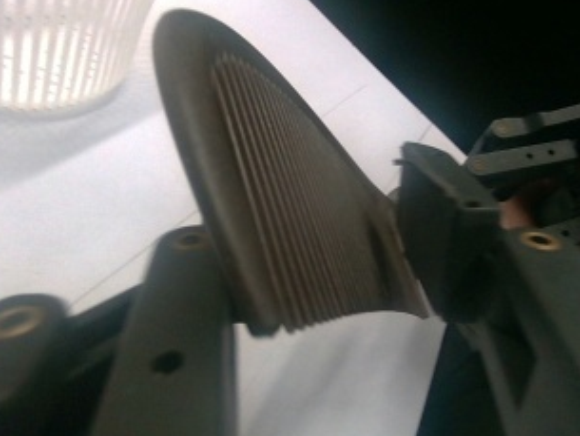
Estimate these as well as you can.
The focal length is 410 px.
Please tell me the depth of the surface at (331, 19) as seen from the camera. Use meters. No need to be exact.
It's about 0.55 m away.
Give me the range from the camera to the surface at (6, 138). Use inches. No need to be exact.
Its depth is about 9 in.
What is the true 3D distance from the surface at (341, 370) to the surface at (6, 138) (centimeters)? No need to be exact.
About 23 cm, straight-line.
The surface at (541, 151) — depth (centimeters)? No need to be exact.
Its depth is about 17 cm.
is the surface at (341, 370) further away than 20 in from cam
Nope.
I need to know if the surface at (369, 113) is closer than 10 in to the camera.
Nope.
